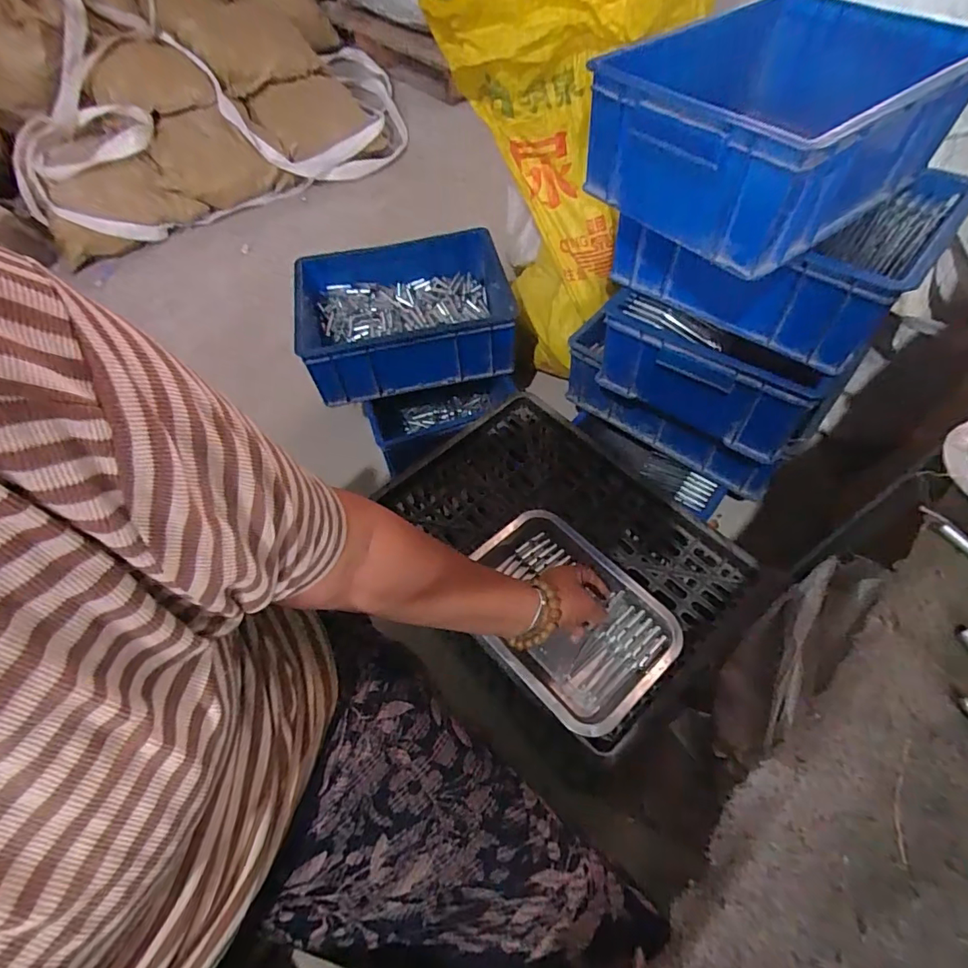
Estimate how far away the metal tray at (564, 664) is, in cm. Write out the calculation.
Edges: (476, 548), (643, 696)
Actual size ≈ 28.1 cm
Size in pixels = √((643 − 476)² + (696 − 548)²) = 223 px
Focal length ≈ 510 px
Depth = focal length × actual size ÷ size in pixels = 510 × 28.1 ÷ 223 = 64.3 cm
